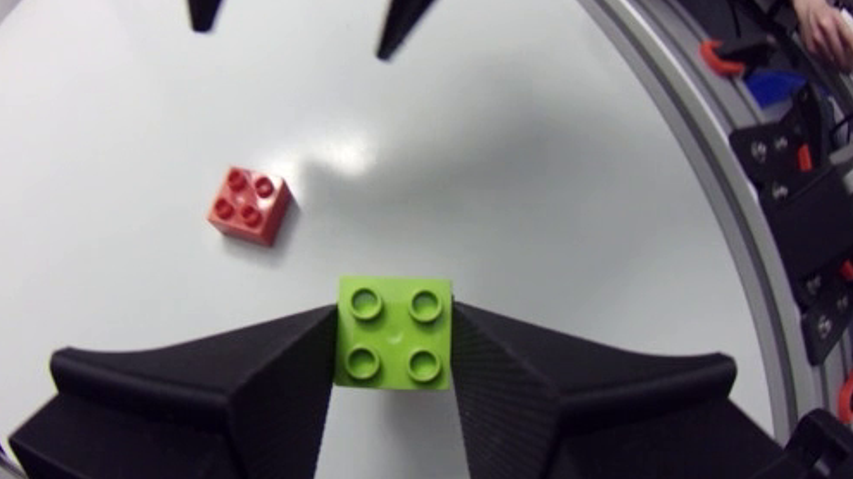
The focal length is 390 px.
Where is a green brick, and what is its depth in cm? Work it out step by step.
Location: (395, 329)
Opposite edges: (391, 388), (396, 277)
Size in the image = √((396 - 391)² + (388 - 277)²) = 111 px
Physical size ≈ 3.2 cm
Depth = focal length × physical size / size in the image = 390 × 3.2 / 111 = 11.2 cm
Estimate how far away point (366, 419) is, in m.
0.15
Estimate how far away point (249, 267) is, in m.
0.18
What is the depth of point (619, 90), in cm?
23.4
